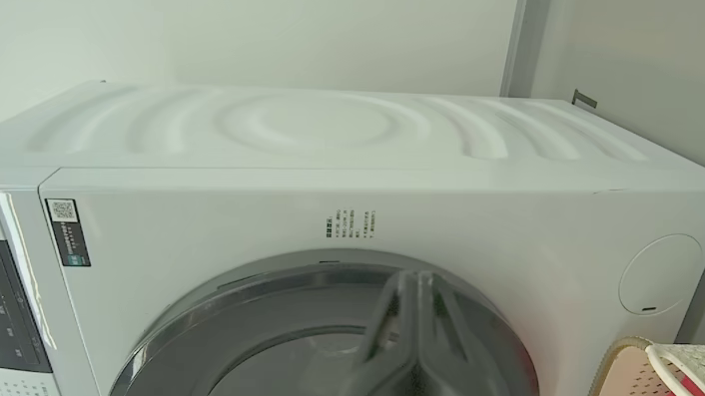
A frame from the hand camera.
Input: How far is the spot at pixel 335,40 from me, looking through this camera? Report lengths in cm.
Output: Around 77.1 cm.
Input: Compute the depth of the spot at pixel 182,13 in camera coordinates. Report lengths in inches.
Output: Around 28.7 in.
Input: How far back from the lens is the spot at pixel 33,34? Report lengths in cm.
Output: Around 72.0 cm.
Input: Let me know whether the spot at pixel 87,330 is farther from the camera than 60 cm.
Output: No.
